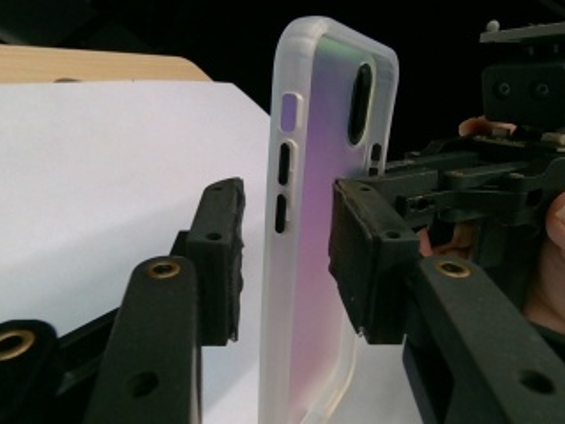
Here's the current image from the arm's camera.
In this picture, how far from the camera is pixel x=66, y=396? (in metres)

0.059 m.

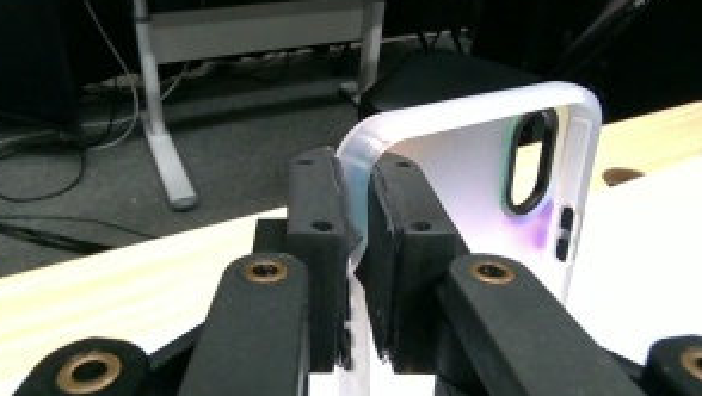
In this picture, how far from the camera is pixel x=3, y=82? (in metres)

1.374 m.

